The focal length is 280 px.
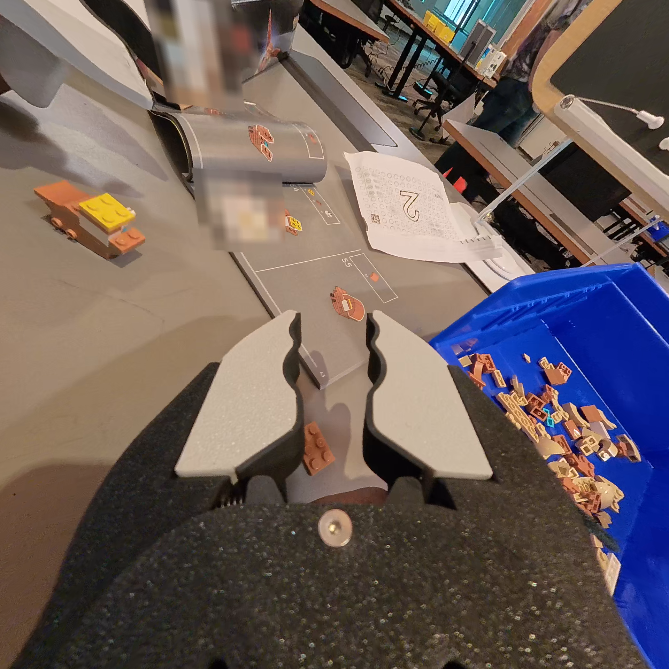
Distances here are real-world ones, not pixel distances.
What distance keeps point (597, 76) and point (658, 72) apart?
52mm

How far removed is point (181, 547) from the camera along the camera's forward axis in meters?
0.047

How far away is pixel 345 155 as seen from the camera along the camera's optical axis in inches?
12.91

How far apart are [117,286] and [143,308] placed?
0.018 m

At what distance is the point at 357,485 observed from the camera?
0.158m

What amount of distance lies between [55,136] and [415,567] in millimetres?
300

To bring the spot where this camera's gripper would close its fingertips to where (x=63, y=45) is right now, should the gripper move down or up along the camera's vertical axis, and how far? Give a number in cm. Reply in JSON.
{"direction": "up", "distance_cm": 11.5}

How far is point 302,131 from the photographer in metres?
0.257

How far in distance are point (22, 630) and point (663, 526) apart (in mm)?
392

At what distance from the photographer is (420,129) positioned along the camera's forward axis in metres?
3.523

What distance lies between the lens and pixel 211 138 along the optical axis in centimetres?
20.5

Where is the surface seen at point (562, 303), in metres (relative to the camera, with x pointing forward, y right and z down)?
(0.267, 0.216, -0.029)

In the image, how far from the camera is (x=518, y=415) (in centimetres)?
23.7

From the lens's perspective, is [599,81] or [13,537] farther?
[599,81]

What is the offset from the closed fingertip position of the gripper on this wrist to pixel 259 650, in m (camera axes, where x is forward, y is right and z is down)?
(-0.107, -0.010, 0.052)

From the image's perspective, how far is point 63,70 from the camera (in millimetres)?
133

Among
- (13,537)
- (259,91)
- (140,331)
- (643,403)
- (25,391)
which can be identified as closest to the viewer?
(13,537)

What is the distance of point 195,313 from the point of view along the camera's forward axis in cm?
16.8

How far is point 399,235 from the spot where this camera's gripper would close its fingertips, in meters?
0.211

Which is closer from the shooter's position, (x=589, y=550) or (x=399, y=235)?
(x=589, y=550)

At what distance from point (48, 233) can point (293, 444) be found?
0.619 ft

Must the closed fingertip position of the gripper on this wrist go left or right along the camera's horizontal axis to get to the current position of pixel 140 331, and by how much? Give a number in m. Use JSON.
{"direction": "left", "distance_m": 0.103}

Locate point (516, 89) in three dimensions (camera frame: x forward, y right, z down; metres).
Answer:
(1.976, 1.279, -1.728)

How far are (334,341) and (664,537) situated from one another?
11.64 inches

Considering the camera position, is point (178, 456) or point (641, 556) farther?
point (641, 556)

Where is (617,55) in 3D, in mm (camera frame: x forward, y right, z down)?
(308, 311, -307)

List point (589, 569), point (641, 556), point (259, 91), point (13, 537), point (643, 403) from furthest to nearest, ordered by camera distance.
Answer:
point (259, 91) > point (643, 403) > point (641, 556) > point (13, 537) > point (589, 569)
